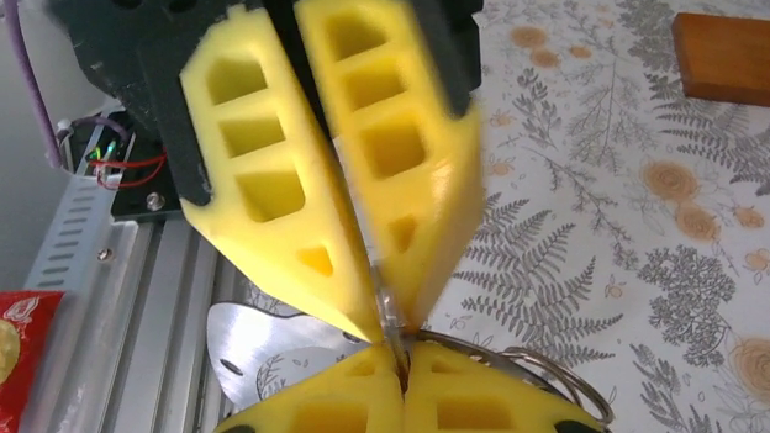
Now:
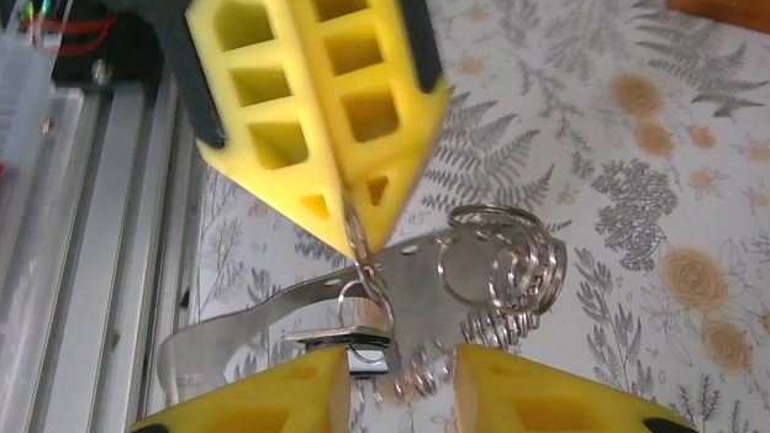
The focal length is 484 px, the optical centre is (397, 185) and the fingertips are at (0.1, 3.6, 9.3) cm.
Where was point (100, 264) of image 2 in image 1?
[145, 389]
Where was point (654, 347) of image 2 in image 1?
out of view
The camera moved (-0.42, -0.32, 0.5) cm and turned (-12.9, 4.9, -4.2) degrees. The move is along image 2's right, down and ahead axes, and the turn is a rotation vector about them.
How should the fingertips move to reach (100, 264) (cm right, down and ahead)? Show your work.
Same point in image 1: (145, 389)
Lens distortion: small
Corrected for the turn = (145, 389) rotated by (12.9, -4.9, 4.2) degrees = (97, 257)
Shift in y = 257 - 264 = -7 px, too small to triangulate
Depth: about 28.2 cm
Right of the camera: about -17.5 cm
Down from the camera: about 4.7 cm
Offset = (right, down, depth) - fingertips = (-17.5, 4.7, 28.2) - (0.1, 3.6, 9.3) = (-17.6, 1.1, 18.9) cm
Between the fingers? no
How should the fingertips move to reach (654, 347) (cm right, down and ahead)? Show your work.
Same point in image 1: out of view, so can't triangulate
Depth: about 28.3 cm
Right of the camera: about 15.3 cm
Down from the camera: about 9.6 cm
Offset = (right, down, depth) - fingertips = (15.3, 9.6, 28.3) - (0.1, 3.6, 9.3) = (15.2, 6.0, 19.0) cm
Between the fingers? no
